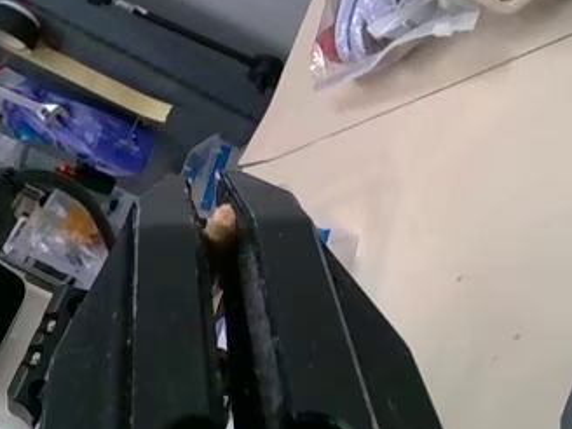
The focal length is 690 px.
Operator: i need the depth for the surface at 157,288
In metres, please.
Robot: 0.068 metres
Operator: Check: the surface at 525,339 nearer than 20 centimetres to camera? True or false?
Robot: false
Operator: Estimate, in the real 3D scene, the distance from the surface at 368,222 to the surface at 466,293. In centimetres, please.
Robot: 13.6 centimetres
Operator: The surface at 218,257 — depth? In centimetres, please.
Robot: 8.6 centimetres
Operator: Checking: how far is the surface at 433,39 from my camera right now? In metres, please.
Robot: 0.521 metres
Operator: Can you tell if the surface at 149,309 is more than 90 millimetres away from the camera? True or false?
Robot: false
